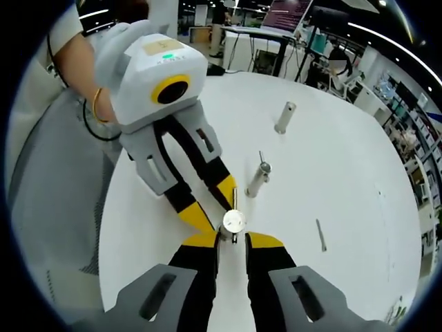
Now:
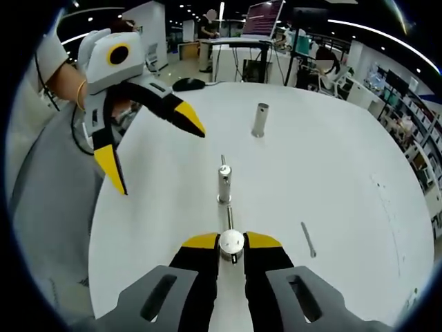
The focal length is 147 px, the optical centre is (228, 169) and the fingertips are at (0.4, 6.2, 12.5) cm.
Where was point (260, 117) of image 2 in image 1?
[286, 115]
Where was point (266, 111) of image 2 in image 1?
[293, 110]
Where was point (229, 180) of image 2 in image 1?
[268, 176]
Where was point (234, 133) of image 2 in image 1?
[258, 127]
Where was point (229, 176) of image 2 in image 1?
[268, 173]
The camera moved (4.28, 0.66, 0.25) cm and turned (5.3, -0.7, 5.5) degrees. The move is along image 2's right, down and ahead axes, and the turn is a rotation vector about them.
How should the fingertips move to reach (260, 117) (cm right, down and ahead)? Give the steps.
In image 1: (286, 115)
Lens distortion: too large to triangulate
Depth: about 24.0 cm
Right of the camera: about 5.6 cm
Down from the camera: about -9.0 cm
Offset = (right, down, depth) - fingertips = (5.6, -9.0, 24.0) - (0.4, 6.2, 12.5) = (5.2, -15.2, 11.5) cm
Would closing now pinch that exact spot? no
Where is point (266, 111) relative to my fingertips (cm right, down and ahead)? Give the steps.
In image 1: (293, 110)
Lens distortion: too large to triangulate
Depth: about 22.9 cm
Right of the camera: about 6.4 cm
Down from the camera: about -9.8 cm
Offset = (right, down, depth) - fingertips = (6.4, -9.8, 22.9) - (0.4, 6.2, 12.5) = (6.0, -16.0, 10.4) cm
Would closing now pinch that exact spot? no
